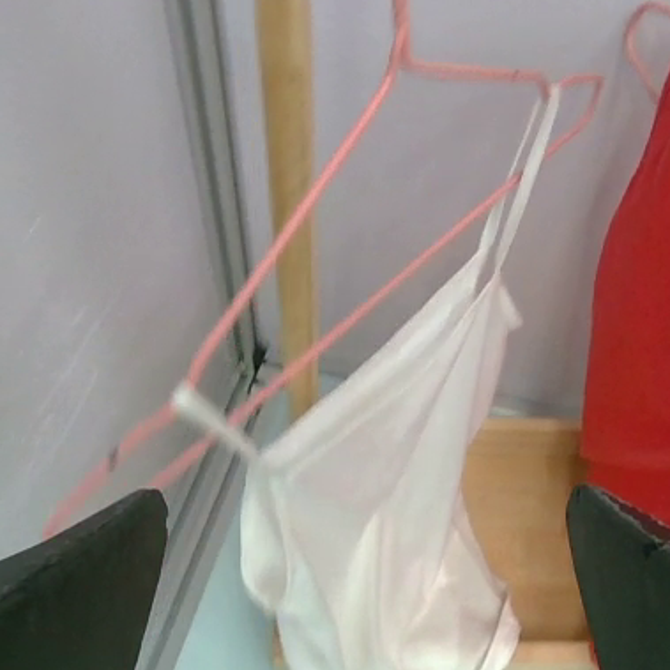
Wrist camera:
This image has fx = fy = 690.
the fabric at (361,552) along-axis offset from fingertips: 0.168m.
